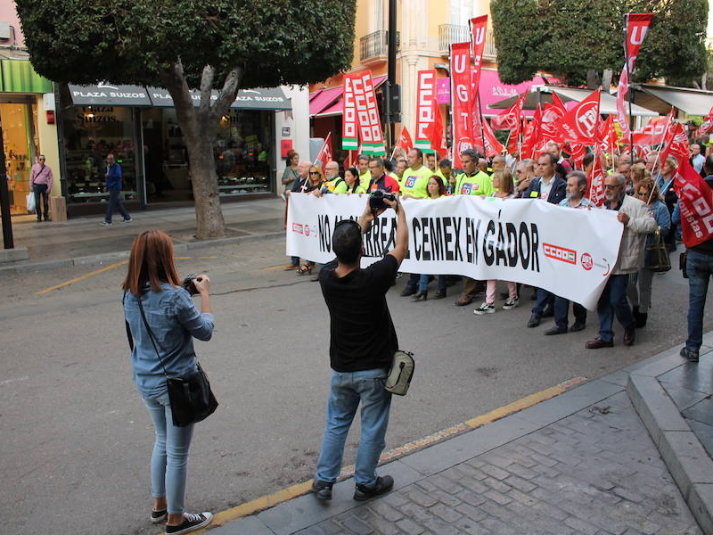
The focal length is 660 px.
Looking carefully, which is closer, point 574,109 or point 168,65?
point 574,109

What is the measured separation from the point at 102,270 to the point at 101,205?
8612 millimetres

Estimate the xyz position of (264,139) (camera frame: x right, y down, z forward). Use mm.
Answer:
(-3249, -4510, 23451)

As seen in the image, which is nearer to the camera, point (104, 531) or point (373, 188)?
point (104, 531)

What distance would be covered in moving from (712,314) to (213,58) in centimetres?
938

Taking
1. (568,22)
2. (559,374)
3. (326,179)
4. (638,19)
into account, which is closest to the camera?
(559,374)

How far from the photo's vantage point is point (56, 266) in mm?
12404

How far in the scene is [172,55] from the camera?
11.8 m

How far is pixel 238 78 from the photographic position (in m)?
13.6

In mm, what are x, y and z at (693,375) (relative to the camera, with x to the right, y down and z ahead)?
(2856, 917, 5568)

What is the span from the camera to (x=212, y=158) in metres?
14.4

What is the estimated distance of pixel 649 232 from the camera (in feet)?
21.0

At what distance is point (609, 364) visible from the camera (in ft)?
20.6

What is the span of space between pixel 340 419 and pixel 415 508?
678 millimetres

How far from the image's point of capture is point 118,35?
11574 millimetres

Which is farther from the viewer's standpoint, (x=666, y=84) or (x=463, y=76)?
(x=666, y=84)

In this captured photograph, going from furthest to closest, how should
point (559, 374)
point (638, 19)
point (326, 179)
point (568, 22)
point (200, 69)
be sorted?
point (568, 22), point (200, 69), point (326, 179), point (638, 19), point (559, 374)

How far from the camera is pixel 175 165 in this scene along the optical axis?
2190 cm

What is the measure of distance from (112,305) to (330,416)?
6.26 meters

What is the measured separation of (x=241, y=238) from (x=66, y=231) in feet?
16.8

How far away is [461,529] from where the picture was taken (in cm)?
361

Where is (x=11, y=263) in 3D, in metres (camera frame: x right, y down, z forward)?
(-6.36, -0.07, 12.34)

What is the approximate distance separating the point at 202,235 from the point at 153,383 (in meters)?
11.3
